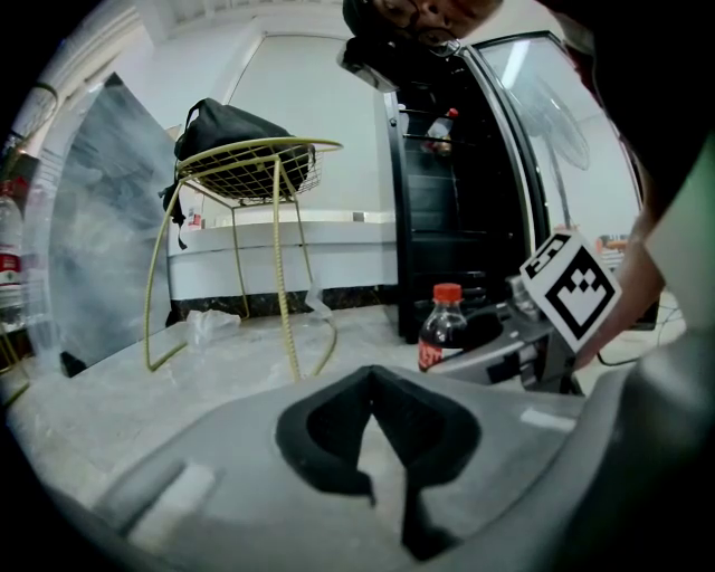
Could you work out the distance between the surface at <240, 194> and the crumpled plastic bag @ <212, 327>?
Approximately 387mm
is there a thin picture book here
No
